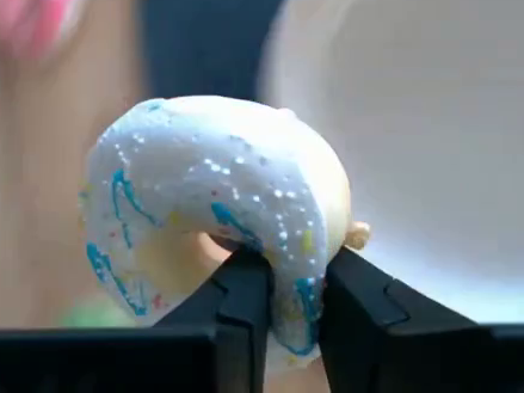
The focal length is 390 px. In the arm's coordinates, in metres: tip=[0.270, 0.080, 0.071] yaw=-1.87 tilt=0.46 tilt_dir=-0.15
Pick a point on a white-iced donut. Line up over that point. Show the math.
White-iced donut: at (214, 202)
Where the gripper would land: (292, 245)
Error right in the picture ≈ -0.018 m
Error up in the picture ≈ 0.011 m
Picture right, in the arm's axes = (cos(yaw), sin(yaw)) = (cos(-1.87), sin(-1.87)) = (-0.295, -0.956)
Picture up, in the arm's axes = (-sin(yaw), cos(yaw)) = (0.956, -0.295)
Move = error right · picture right + error up · picture up = -0.018 · (-0.295, -0.956) + 0.011 · (0.956, -0.295) = (0.016, 0.014) m
New position = tip + move = (0.270, 0.080) + (0.016, 0.014) = (0.286, 0.094) m
Length of the move = √(0.016² + 0.014²) = 0.021 m
Lined up already (within 0.02 m)? 0.021 ≥ 0.02, so no
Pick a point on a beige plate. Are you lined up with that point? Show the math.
Beige plate: at (464, 142)
Where the gripper would land: (292, 245)
Error right in the picture ≈ 0.084 m
Error up in the picture ≈ 0.044 m
Picture right, in the arm's axes = (cos(yaw), sin(yaw)) = (cos(-1.87), sin(-1.87)) = (-0.295, -0.956)
Picture up, in the arm's axes = (-sin(yaw), cos(yaw)) = (0.956, -0.295)
Move = error right · picture right + error up · picture up = 0.084 · (-0.295, -0.956) + 0.044 · (0.956, -0.295) = (0.017, -0.093) m
New position = tip + move = (0.270, 0.080) + (0.017, -0.093) = (0.287, -0.013) m
Length of the move = √(0.017² + (-0.093)²) = 0.095 m
Lined up (within 0.02 m)? 0.095 ≥ 0.02, so no
